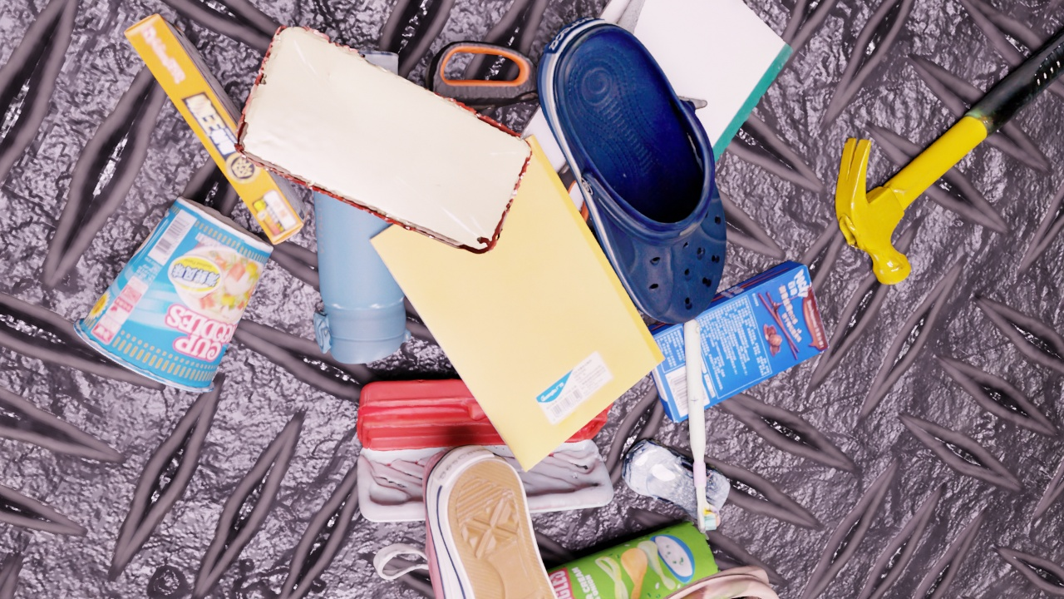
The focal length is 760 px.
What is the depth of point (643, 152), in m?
0.509
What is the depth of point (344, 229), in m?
0.513
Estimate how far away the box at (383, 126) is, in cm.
47.2
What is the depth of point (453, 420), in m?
0.548
